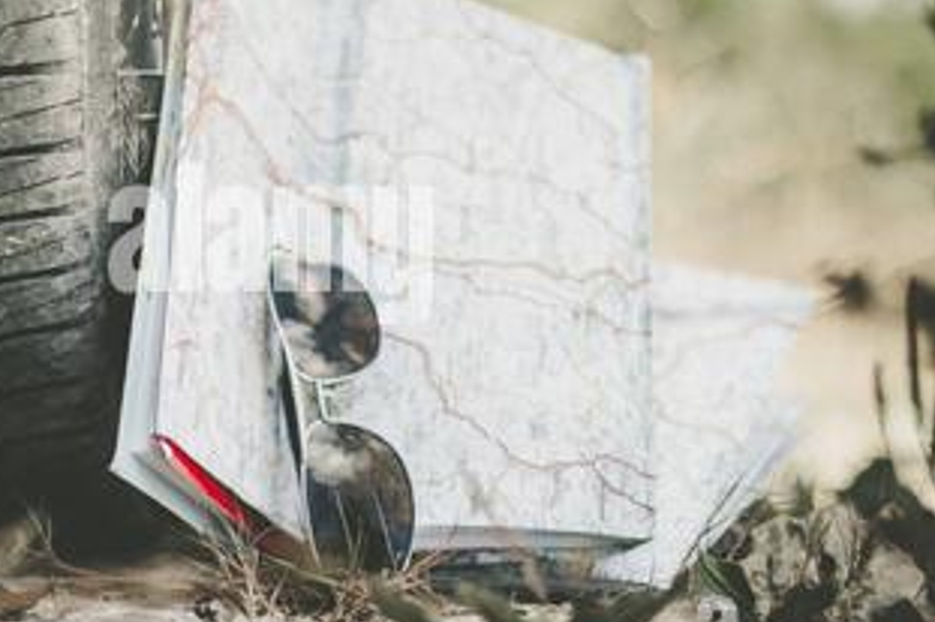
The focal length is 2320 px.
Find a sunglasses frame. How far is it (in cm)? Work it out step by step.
Location: (320, 395)
Edge pixels: (281, 247), (395, 569)
Size in pixels = sqrt((395 - 281)**2 + (569 - 247)**2) = 342 px
True size ~ 13.6 cm
Depth = focal length * true size / size in pixels = 2320 * 13.6 / 342 = 92.3 cm
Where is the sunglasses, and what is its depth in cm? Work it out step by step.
Location: (317, 437)
Edge pixels: (302, 259), (371, 569)
Size in pixels = sqrt((371 - 302)**2 + (569 - 259)**2) = 318 px
True size ~ 12.6 cm
Depth = focal length * true size / size in pixels = 2320 * 12.6 / 318 = 91.9 cm
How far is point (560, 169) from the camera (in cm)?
104.5
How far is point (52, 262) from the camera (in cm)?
87.9
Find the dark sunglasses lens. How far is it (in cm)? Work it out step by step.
Location: (356, 500)
Edge pixels: (332, 425), (380, 569)
Size in pixels = sqrt((380 - 332)**2 + (569 - 425)**2) = 152 px
True size ~ 6.0 cm
Depth = focal length * true size / size in pixels = 2320 * 6.0 / 152 = 91.6 cm
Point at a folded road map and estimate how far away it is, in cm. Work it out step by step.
Location: (437, 250)
Edge pixels: (178, 28), (708, 521)
Size in pixels = sqrt((708 - 178)**2 + (521 - 28)**2) = 724 px
True size ~ 30.6 cm
Depth = focal length * true size / size in pixels = 2320 * 30.6 / 724 = 98.1 cm
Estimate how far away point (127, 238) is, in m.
0.90
